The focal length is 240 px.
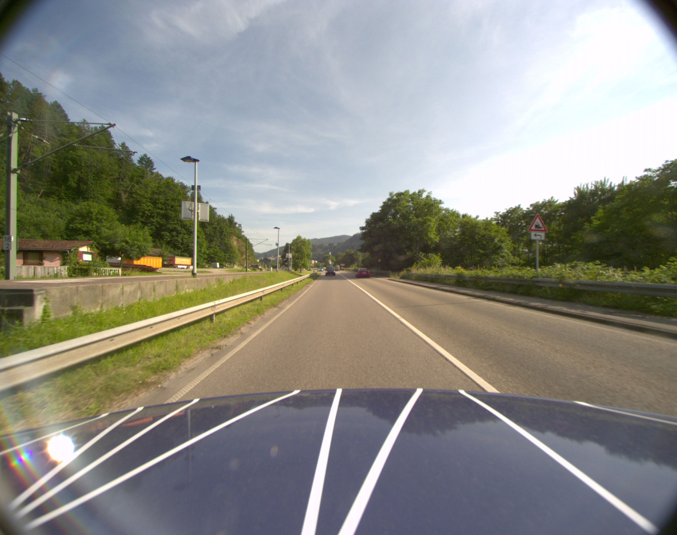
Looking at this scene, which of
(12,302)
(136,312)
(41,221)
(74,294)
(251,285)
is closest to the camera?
(12,302)

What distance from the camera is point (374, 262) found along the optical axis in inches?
2028

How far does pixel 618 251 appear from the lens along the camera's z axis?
23.4m

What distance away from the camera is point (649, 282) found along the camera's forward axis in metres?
6.71

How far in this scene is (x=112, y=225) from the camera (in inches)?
2435

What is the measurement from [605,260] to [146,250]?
48559mm

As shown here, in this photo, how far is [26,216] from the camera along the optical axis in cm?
4940

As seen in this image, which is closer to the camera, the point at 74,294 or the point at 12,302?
the point at 12,302

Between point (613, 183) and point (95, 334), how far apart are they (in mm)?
72280

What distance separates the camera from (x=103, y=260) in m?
22.6

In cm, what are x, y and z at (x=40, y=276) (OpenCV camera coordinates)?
(-2145, 44, 1702)

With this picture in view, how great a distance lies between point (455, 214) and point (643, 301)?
3469cm

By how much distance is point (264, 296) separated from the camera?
32.3 ft

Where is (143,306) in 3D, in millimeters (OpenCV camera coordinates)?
(-5040, 917, 6097)

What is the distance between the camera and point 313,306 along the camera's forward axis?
10580 mm

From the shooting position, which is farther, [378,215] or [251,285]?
[378,215]

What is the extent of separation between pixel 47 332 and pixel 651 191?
137 feet

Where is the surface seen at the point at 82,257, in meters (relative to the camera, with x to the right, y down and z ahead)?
(-21.83, -1.03, 20.14)

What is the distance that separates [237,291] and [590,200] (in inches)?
2520

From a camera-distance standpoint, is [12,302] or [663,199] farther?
[663,199]

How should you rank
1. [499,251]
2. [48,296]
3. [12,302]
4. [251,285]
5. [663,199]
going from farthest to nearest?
[499,251] > [663,199] > [251,285] > [48,296] > [12,302]

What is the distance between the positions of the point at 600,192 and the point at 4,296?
2692 inches

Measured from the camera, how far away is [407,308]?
945cm
